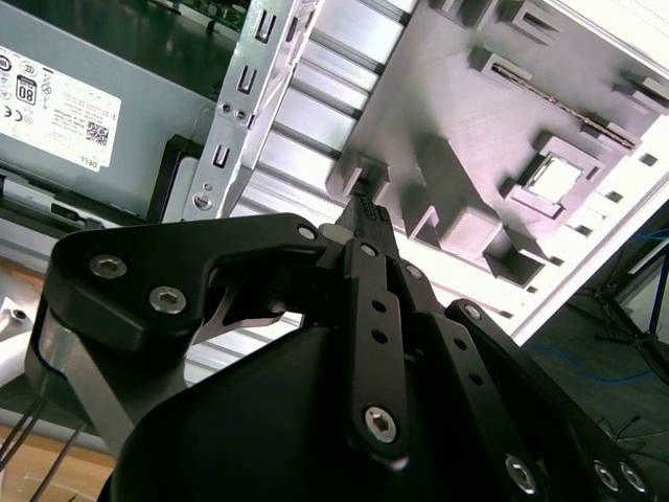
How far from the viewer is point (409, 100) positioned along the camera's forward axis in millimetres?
336

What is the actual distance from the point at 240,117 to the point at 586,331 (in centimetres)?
173.0

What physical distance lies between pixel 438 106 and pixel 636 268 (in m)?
1.10

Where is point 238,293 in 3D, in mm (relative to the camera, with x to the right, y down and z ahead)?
(-25, 12, 110)

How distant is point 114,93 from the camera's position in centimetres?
19.2

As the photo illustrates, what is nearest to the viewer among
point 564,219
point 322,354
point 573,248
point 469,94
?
point 322,354

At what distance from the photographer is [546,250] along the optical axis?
41.3 centimetres

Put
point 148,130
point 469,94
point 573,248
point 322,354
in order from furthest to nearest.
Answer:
1. point 573,248
2. point 469,94
3. point 148,130
4. point 322,354

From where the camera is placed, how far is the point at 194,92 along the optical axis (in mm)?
191

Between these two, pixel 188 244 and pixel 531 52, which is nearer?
pixel 188 244

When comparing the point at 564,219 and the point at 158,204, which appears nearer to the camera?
the point at 158,204

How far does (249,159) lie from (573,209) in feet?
0.98

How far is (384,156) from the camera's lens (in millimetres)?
362

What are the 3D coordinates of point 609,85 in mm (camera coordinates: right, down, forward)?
(218, -129, 322)

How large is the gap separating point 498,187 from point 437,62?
0.12 meters

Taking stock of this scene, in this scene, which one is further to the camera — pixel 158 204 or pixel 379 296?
pixel 158 204

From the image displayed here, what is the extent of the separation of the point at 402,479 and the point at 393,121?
319mm

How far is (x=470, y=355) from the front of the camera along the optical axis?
0.09 meters

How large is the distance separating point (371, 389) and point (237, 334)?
0.44 m

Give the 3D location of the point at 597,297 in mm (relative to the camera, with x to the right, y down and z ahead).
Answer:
(863, 160, 1340)

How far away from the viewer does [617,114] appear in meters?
0.33

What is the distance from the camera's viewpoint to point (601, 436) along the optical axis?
8.7cm

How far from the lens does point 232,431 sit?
0.06 m
